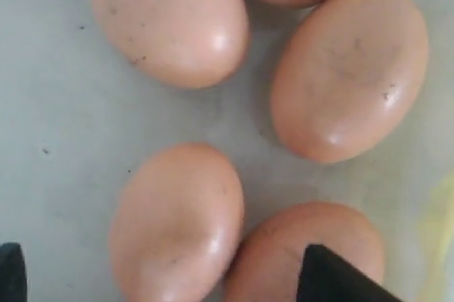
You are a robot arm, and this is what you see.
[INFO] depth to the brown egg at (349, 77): 5.2 inches
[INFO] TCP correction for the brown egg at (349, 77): Right 2.1 inches, up 1.8 inches
